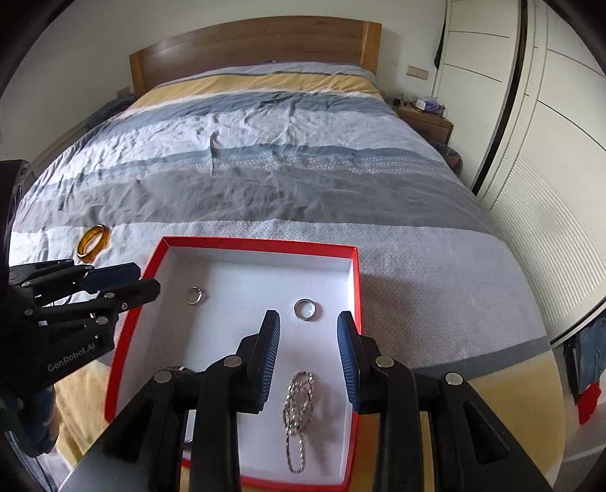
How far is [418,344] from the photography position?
7.48 inches

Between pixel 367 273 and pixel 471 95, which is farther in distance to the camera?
pixel 471 95

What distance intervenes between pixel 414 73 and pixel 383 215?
1.699 metres

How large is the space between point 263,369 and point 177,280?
0.198 meters

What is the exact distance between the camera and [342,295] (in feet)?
0.725

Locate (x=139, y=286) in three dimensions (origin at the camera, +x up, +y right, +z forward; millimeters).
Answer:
(-20, -119, 132)

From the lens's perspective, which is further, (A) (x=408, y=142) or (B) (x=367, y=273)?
(A) (x=408, y=142)

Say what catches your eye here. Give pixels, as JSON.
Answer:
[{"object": "wooden headboard", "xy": [249, 45]}, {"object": "silver chain", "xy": [299, 405]}, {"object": "plain band", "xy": [306, 310]}]

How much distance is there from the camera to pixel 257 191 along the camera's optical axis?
0.325 meters

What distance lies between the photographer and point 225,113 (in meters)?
0.640

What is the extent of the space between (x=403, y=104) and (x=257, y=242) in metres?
1.586

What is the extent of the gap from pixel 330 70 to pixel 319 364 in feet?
4.514

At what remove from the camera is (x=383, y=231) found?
280mm

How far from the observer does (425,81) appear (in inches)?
47.58

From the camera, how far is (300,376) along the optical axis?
17.7cm

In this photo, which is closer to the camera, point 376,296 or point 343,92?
point 376,296

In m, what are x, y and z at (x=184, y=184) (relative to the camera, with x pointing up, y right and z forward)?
(0.128, -0.214, 0.349)

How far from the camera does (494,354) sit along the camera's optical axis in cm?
17.6
